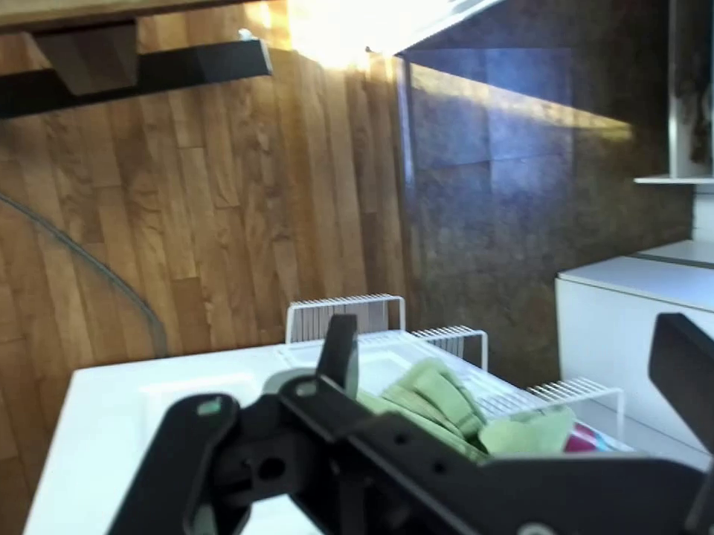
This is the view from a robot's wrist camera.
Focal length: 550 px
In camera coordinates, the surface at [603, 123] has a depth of 151 cm.
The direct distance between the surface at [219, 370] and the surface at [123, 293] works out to 29 cm.
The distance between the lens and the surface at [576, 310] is 152 cm.
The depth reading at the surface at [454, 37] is 135 cm.
